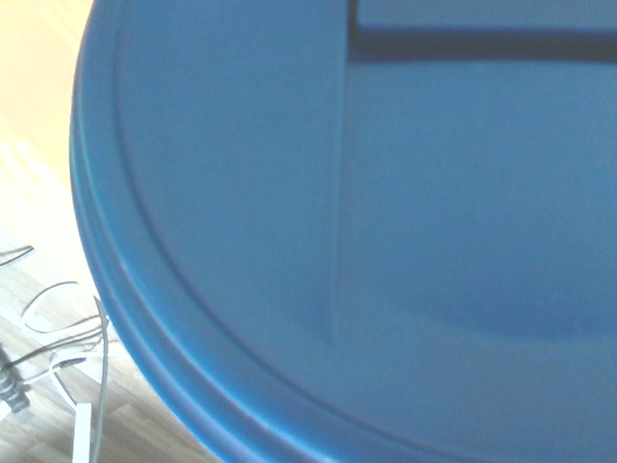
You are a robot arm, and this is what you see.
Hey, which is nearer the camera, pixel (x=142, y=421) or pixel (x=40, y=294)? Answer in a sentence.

For pixel (x=142, y=421) versus pixel (x=40, y=294), closer to the camera is pixel (x=40, y=294).

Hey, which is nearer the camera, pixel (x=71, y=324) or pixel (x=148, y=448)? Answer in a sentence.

For pixel (x=71, y=324) versus pixel (x=148, y=448), closer to the camera is pixel (x=71, y=324).

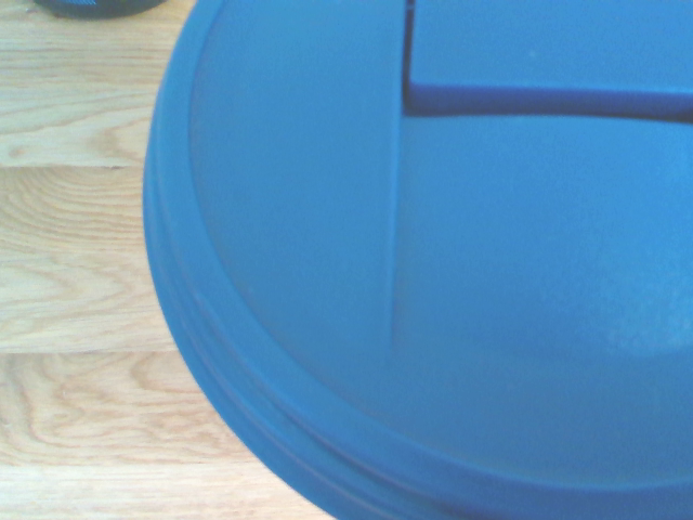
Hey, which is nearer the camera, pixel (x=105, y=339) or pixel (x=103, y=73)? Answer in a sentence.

For pixel (x=105, y=339) versus pixel (x=103, y=73), closer to the camera is pixel (x=105, y=339).

